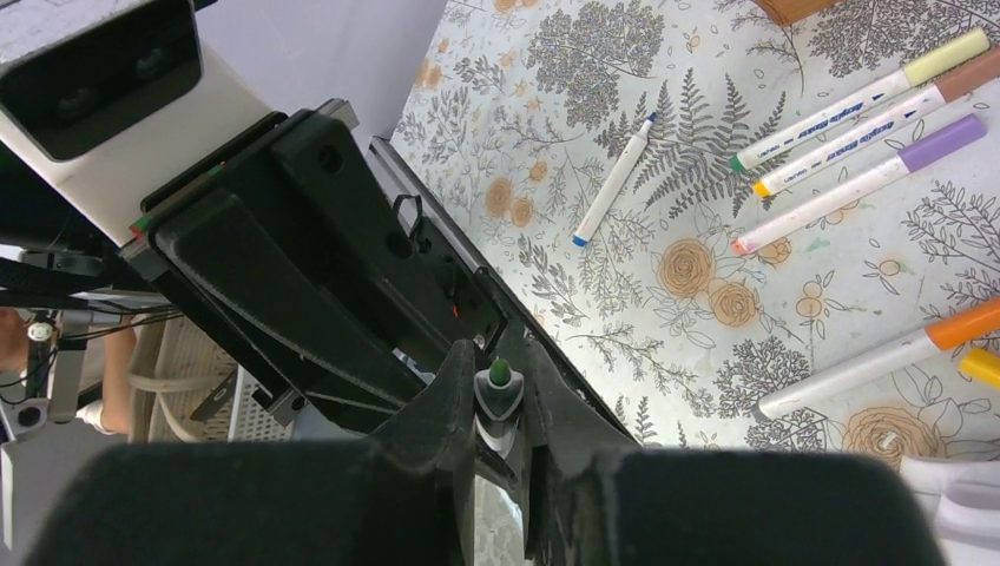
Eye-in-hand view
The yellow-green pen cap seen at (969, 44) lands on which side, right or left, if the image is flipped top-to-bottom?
right
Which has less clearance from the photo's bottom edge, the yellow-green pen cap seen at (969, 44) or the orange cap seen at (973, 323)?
the orange cap
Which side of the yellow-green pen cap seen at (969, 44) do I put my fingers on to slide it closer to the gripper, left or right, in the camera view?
right
